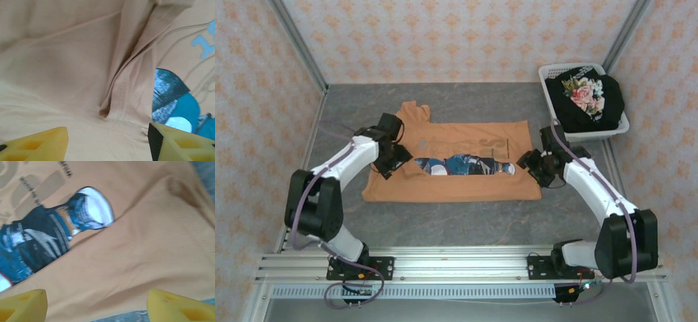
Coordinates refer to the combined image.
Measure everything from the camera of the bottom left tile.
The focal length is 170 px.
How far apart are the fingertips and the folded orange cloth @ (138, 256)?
Approximately 96 mm
